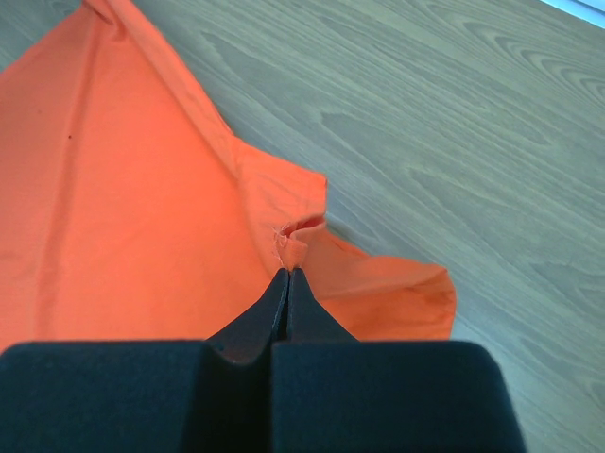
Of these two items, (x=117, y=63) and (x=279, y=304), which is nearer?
(x=279, y=304)

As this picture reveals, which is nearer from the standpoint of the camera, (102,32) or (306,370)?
(306,370)

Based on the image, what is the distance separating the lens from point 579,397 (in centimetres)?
28.4

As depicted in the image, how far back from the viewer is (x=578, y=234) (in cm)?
31.6

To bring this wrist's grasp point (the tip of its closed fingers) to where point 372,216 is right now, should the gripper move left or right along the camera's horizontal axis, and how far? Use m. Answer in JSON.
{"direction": "right", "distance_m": 0.068}

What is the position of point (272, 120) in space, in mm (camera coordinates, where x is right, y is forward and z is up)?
(-33, 389, 114)

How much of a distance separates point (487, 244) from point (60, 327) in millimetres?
404

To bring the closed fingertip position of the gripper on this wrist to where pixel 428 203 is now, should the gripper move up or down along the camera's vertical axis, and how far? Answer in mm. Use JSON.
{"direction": "up", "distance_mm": 43}

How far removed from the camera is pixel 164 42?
1.347ft

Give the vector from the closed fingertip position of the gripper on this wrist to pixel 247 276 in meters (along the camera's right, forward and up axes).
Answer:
(-0.047, 0.193, -0.024)

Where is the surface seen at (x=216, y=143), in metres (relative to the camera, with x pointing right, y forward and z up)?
(-0.088, 0.375, 0.086)

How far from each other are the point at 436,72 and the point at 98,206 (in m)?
0.374

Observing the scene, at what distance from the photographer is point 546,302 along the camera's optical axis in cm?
30.5

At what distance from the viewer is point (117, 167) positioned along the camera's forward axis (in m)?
0.396

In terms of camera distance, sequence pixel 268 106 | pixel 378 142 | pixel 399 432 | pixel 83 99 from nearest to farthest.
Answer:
pixel 399 432, pixel 378 142, pixel 268 106, pixel 83 99

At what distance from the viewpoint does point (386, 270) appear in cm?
31.7

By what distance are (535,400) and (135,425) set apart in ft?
1.125

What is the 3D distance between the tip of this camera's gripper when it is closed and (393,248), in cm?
20.4

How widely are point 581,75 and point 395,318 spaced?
296 mm

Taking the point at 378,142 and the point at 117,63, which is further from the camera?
the point at 117,63

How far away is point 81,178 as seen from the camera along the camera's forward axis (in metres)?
0.398

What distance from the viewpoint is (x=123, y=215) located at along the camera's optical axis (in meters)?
0.379

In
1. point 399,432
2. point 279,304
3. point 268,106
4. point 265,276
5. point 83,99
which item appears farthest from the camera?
point 83,99

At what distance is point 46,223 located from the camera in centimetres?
38.9

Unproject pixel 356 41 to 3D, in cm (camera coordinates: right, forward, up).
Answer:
(5.7, 40.1, 20.3)

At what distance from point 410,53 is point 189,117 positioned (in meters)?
0.242

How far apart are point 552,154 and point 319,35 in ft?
0.873
